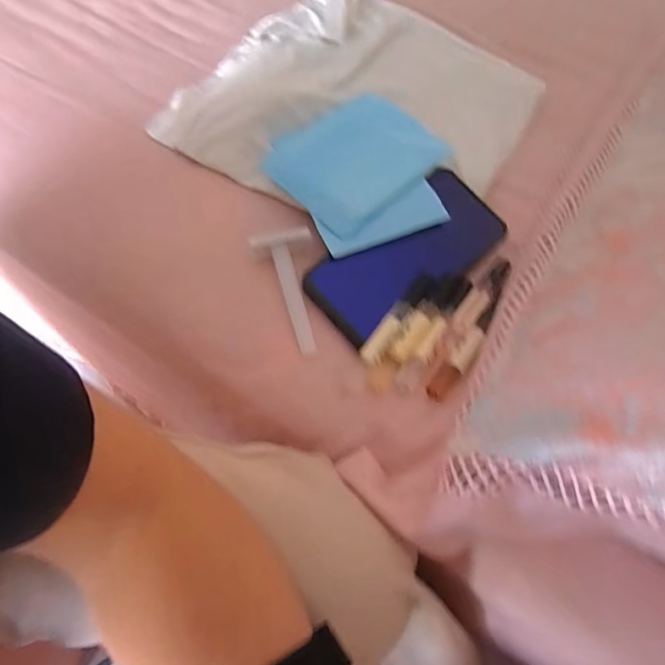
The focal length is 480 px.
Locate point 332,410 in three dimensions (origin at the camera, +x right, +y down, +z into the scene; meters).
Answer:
(0.000, 0.052, 0.322)

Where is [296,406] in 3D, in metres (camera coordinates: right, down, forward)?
(-0.024, 0.050, 0.325)

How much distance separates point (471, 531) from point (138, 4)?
22.67 inches

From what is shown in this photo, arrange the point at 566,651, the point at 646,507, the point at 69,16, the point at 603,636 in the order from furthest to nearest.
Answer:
the point at 69,16 → the point at 566,651 → the point at 603,636 → the point at 646,507

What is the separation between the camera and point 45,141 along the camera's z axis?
1.329 ft

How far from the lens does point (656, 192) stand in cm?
33.3

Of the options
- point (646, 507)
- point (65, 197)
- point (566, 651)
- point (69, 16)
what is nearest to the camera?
point (646, 507)

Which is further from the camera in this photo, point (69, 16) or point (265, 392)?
point (69, 16)

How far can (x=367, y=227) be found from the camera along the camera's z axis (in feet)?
1.19

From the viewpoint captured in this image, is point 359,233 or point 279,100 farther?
point 279,100

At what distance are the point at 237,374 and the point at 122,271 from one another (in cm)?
12.3

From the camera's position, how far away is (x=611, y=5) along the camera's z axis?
20.49 inches

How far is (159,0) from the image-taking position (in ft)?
1.66

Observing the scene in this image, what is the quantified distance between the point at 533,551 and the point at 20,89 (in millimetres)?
538

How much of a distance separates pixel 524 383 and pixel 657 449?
67 millimetres

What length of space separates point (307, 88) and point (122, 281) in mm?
223

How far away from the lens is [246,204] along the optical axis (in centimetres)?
38.5

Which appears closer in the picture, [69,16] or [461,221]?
[461,221]

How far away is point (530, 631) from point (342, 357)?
0.697ft

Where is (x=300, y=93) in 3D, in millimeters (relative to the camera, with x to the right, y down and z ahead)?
(-27, -202, 410)

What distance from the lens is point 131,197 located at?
386 mm

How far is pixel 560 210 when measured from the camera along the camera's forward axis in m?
0.38

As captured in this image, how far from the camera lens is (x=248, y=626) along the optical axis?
0.20m
